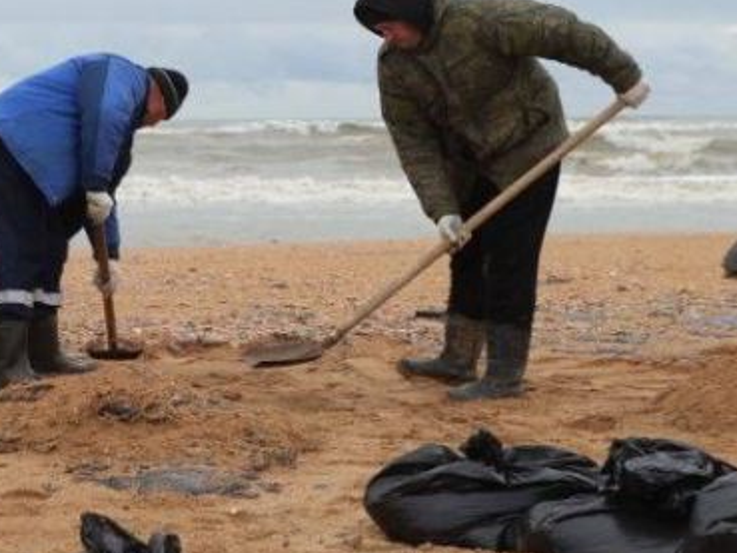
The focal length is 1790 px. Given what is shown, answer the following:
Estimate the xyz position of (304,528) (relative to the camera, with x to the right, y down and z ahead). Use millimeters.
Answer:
(-170, 642, 4686)

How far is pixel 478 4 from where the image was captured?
645 centimetres

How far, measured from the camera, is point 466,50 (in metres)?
6.45

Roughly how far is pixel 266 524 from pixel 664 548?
3.36 ft

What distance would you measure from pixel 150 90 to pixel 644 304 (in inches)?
171

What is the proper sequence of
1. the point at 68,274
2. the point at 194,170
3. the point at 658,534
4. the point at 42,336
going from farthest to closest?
the point at 194,170 > the point at 68,274 > the point at 42,336 > the point at 658,534

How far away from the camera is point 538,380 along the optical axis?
23.7 feet

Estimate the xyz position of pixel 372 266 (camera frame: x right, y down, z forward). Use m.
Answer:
(0.02, -0.07, 11.79)

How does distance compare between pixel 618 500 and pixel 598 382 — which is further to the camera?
pixel 598 382

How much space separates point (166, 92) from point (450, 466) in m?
2.24

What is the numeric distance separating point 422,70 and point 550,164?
0.57 metres

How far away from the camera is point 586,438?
6048 millimetres

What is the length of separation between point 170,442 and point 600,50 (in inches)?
84.9

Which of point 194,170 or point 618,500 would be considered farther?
point 194,170

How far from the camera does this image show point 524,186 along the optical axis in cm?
648

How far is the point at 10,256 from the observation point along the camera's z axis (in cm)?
638

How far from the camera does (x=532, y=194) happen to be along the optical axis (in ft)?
21.8

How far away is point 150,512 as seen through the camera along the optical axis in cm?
477

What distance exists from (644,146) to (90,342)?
21315mm

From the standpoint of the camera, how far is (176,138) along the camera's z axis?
31.4 m

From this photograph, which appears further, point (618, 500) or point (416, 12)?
point (416, 12)

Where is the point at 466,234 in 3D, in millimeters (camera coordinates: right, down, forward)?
(342, -154, 6554)

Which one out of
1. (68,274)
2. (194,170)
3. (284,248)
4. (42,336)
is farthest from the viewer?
(194,170)
